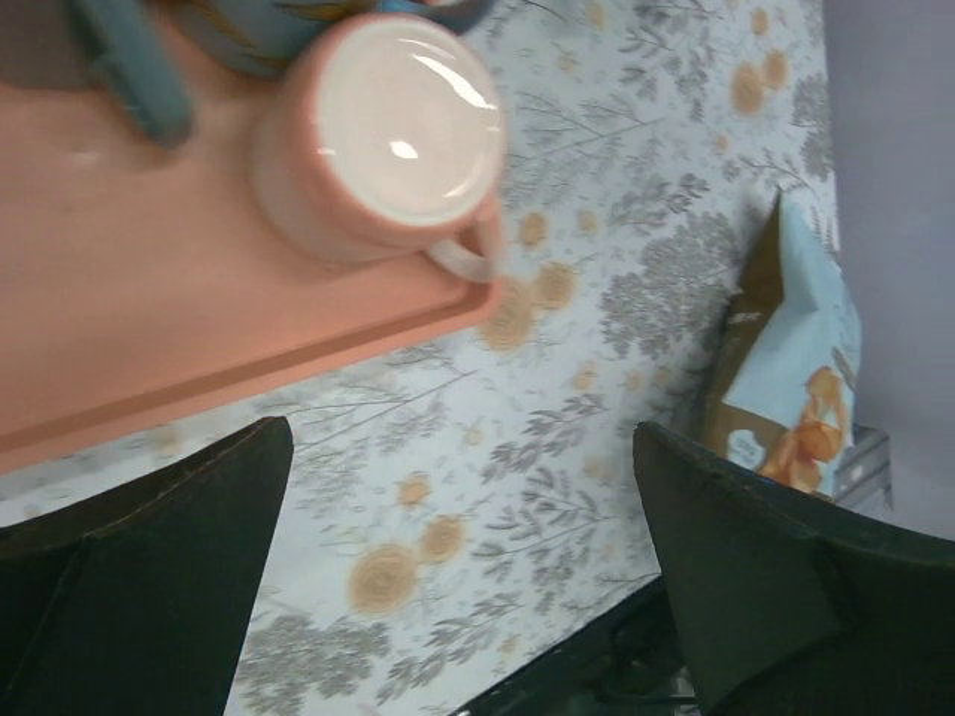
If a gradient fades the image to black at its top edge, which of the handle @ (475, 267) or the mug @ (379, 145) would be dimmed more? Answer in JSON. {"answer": "the mug"}
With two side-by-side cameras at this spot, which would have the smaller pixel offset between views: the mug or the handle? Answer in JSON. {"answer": "the handle"}
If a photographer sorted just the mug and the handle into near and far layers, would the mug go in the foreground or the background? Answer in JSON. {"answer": "the foreground"}
